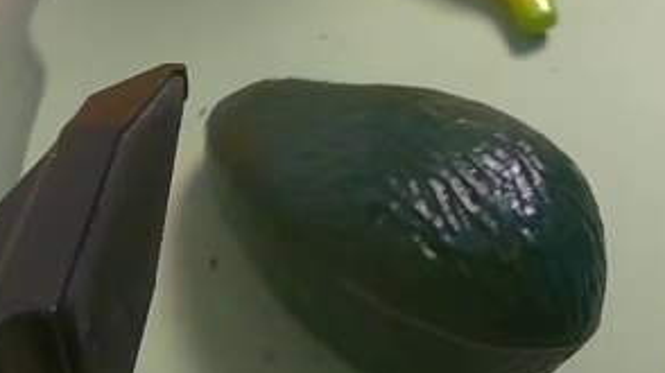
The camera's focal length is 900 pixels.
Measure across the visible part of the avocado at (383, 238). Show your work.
Actual span ≈ 7.4 cm
Endpoints: (238, 230), (604, 252)
Apparent span = √((604 − 238)² + (252 − 230)²) = 367 px
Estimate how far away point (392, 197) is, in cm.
16.7
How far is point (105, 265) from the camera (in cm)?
9.0
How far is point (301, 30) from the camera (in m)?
0.25
